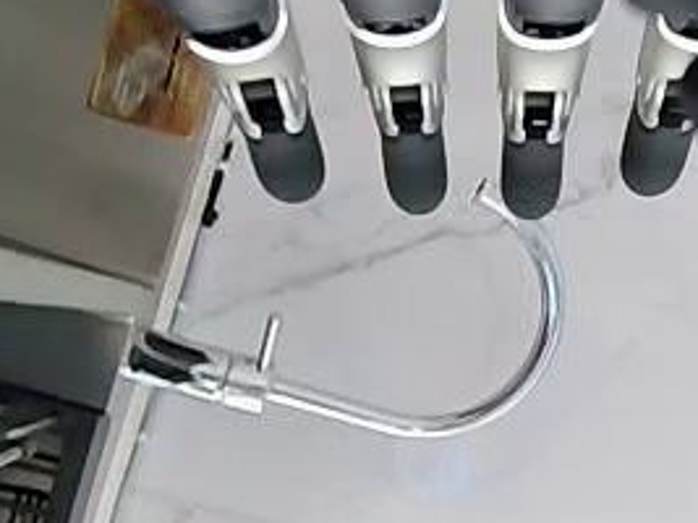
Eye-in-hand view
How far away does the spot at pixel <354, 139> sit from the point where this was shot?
75.8 cm

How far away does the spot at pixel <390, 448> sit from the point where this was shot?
73.7 cm

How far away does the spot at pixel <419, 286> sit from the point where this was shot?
74.7 cm

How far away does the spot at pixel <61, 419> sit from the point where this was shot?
57.9 cm

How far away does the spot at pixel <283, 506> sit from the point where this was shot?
73.4 cm

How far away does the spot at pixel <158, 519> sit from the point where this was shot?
73.4 cm

